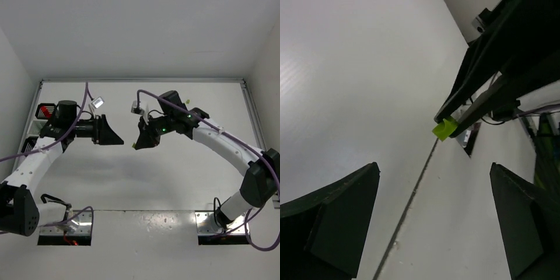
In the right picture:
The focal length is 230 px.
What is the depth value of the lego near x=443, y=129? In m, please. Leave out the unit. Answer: 0.187
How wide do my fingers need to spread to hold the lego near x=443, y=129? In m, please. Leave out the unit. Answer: 0.013
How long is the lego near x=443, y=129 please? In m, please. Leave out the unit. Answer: 0.021
